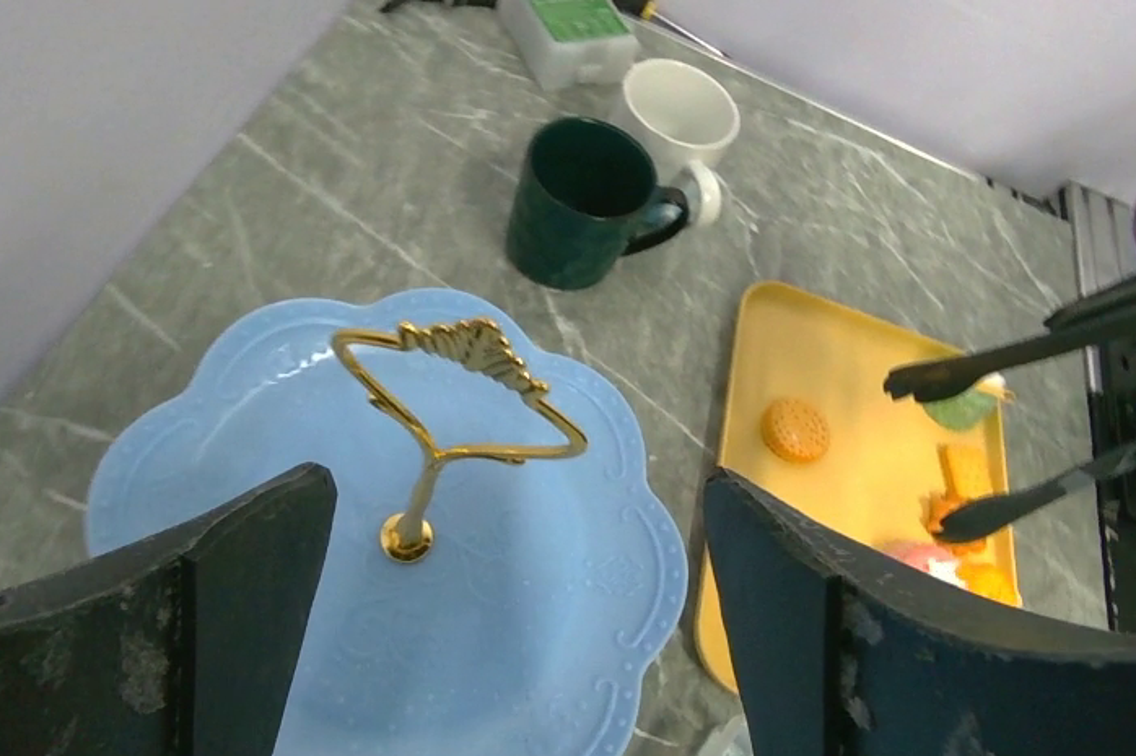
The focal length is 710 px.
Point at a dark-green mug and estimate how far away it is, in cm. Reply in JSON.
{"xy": [589, 174], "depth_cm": 49.6}
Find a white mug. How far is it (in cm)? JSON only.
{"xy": [676, 109], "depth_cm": 53.2}
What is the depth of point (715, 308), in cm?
53.5
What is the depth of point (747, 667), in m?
0.116
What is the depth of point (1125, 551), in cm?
52.0
